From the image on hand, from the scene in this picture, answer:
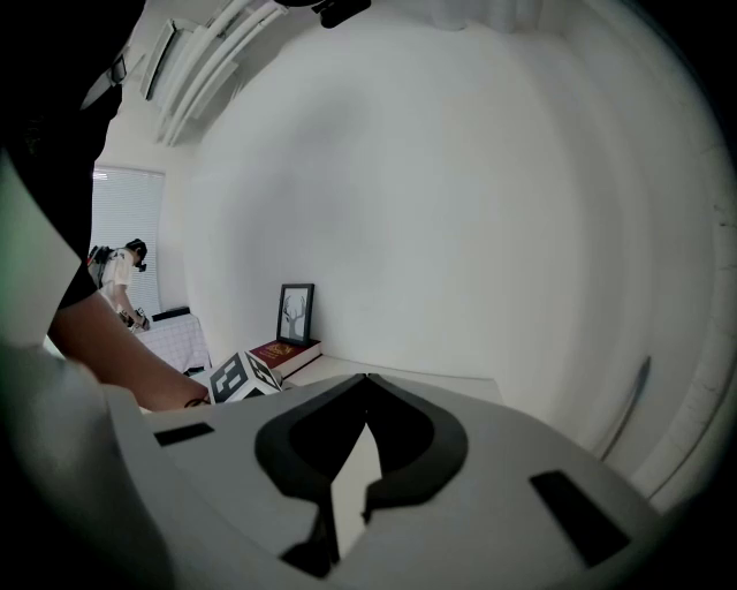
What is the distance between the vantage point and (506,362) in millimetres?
343

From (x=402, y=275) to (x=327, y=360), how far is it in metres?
0.348

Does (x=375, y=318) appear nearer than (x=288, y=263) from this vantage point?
Yes

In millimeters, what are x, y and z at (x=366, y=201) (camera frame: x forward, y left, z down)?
(434, 11, -244)

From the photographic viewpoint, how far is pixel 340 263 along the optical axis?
0.491 meters

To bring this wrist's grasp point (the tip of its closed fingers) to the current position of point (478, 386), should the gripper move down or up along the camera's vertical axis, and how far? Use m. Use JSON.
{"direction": "down", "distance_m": 0.173}

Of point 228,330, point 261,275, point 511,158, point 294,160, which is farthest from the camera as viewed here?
point 228,330

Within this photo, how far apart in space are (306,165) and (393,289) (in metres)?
0.512

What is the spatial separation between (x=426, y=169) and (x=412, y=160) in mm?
46

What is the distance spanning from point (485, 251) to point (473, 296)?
0.342 feet

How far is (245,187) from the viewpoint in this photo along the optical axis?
655mm

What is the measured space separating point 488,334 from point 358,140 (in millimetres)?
634

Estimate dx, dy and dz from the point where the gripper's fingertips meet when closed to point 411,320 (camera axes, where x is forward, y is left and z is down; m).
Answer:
(0.322, -0.110, 0.020)

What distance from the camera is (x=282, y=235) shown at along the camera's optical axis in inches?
22.55

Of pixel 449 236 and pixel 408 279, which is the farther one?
pixel 408 279

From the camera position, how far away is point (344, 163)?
1.450ft

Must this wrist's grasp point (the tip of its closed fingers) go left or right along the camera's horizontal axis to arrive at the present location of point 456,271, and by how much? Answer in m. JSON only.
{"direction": "right", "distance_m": 0.202}

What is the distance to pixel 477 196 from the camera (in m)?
0.327

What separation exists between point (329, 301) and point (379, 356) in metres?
0.220

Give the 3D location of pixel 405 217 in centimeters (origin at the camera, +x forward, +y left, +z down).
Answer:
(40.0, -8.5, -18.2)

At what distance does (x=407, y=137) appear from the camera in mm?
363

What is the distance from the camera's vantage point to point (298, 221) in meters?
0.536

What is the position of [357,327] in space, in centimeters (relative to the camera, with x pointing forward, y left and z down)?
(49.3, 3.9, 10.3)

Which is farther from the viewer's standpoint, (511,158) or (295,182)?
(295,182)

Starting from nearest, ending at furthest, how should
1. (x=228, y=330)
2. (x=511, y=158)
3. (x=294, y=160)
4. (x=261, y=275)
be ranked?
(x=511, y=158) < (x=294, y=160) < (x=261, y=275) < (x=228, y=330)

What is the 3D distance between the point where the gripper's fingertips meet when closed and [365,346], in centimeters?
39.7

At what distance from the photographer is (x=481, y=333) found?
0.362m
